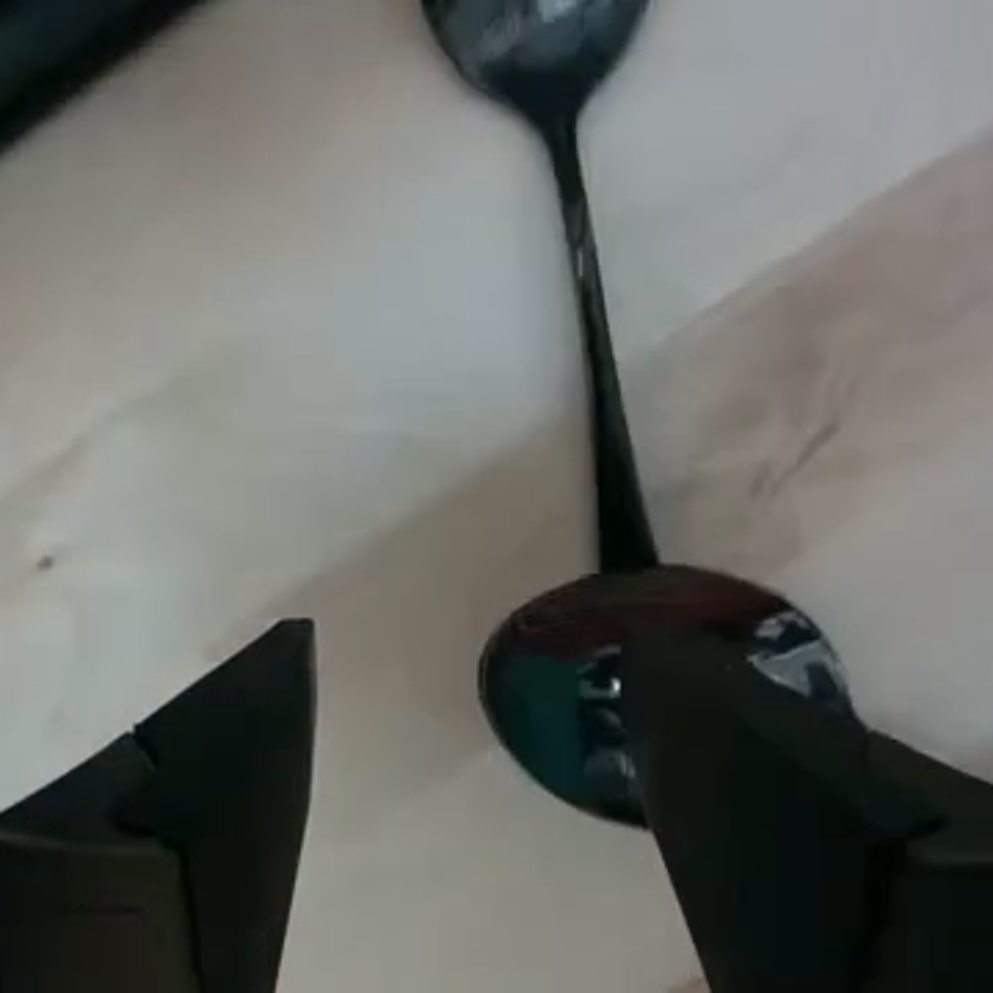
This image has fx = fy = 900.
| remaining gripper advance to the spoon located at (533, 51) | 5.8 cm |
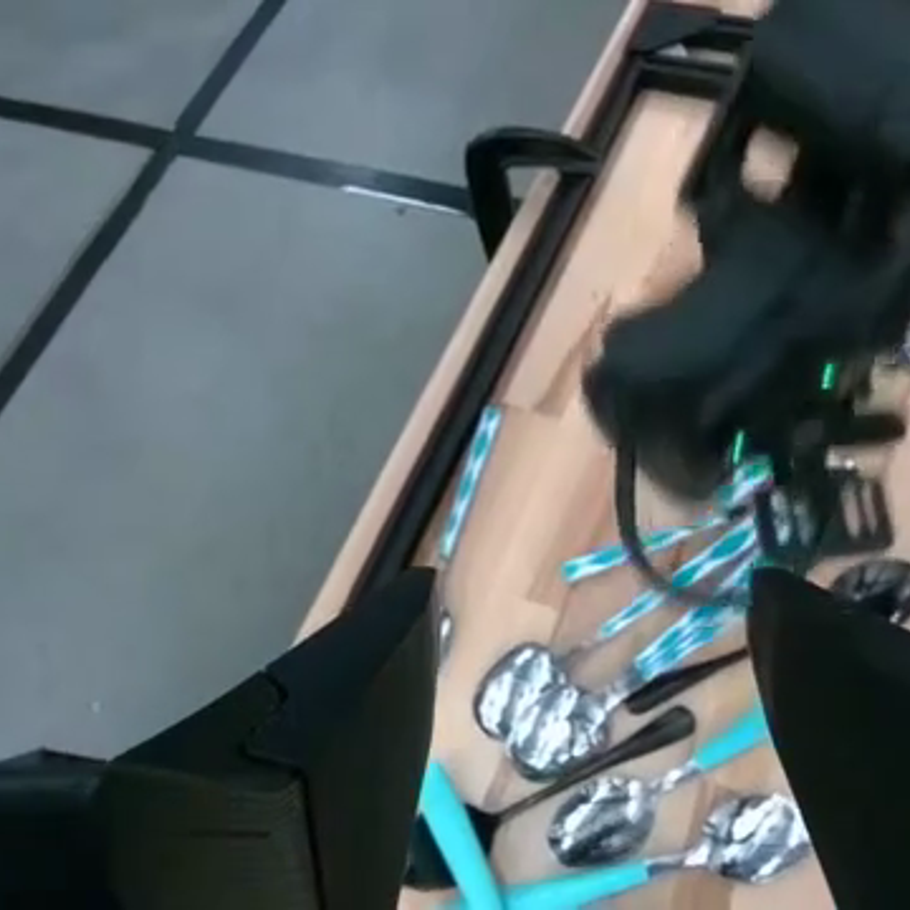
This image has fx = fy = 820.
| remaining gripper advance to the dark spoon located at (630, 749) | 25.6 cm |
